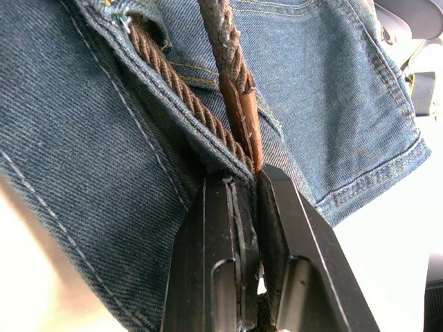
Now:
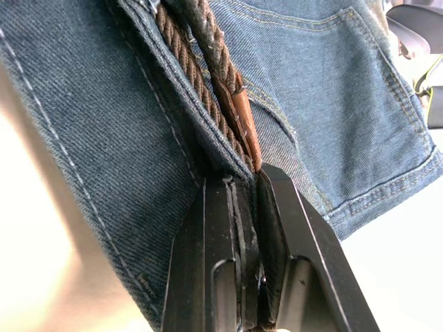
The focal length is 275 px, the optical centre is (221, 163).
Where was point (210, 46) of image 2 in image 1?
moved
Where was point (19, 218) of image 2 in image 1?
out of view
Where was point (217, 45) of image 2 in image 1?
moved
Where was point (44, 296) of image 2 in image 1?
out of view
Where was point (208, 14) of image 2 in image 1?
moved
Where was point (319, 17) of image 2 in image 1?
out of view
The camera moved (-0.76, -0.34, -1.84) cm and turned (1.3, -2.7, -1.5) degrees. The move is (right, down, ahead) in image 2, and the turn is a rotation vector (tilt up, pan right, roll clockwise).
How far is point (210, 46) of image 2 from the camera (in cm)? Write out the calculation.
In image 1: it moved, so can't triangulate
Depth by eye ≈ 8.1 cm
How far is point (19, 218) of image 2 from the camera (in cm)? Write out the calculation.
In image 1: out of view, so can't triangulate
Depth by eye ≈ 8.2 cm
